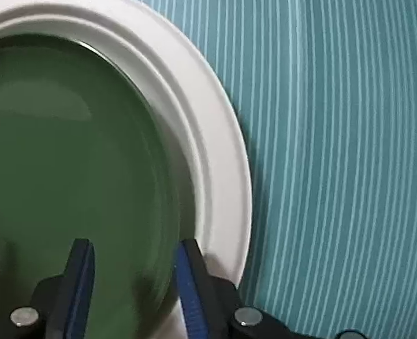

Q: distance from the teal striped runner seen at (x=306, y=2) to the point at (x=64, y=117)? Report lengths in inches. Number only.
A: 4.9
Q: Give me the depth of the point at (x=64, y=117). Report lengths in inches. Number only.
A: 5.9
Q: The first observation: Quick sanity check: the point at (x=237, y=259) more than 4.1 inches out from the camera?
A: yes
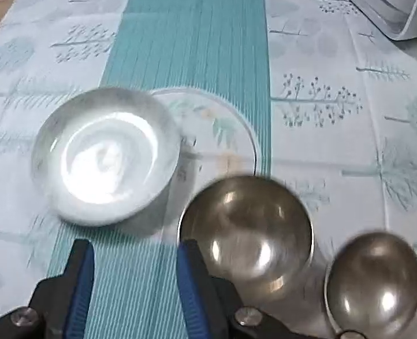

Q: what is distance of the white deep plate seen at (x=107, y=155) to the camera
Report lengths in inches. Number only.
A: 16.1
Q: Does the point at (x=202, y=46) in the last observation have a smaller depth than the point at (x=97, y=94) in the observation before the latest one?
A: no
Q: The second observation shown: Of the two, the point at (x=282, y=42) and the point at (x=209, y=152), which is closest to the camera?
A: point at (x=209, y=152)
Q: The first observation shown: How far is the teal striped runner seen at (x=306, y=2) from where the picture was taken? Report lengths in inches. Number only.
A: 5.9
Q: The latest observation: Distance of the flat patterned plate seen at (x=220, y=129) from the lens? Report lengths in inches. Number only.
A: 16.7
